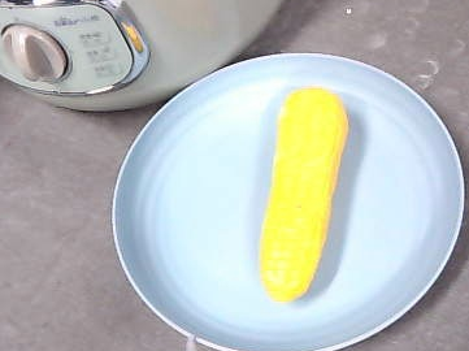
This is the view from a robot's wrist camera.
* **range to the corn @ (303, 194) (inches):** 12.7
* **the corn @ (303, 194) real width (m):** 0.035
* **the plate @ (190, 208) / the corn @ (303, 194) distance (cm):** 7.8
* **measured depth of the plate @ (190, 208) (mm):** 369
